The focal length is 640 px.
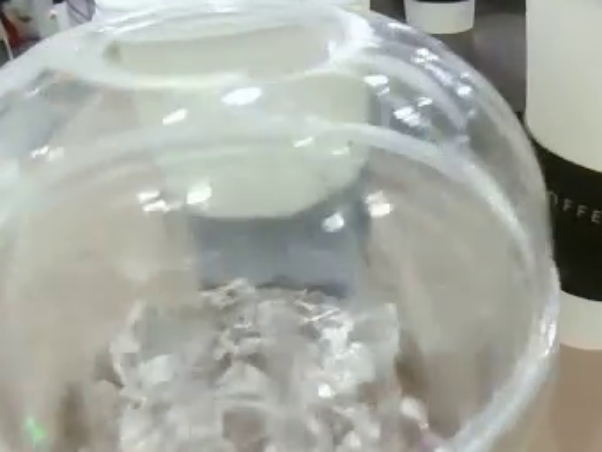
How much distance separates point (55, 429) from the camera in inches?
3.57

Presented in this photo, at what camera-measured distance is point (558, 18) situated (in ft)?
0.595

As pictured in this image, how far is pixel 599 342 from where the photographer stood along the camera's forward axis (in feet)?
0.815

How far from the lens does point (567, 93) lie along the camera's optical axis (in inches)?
7.61

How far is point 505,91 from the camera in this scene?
0.450 metres

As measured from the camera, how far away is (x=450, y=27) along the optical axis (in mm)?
544

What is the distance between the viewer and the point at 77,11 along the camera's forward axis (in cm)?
246.6

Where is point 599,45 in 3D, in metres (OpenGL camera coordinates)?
(0.089, 0.055, -0.173)

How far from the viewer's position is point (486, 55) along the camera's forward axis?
50.8 centimetres

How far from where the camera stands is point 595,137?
19.3 cm
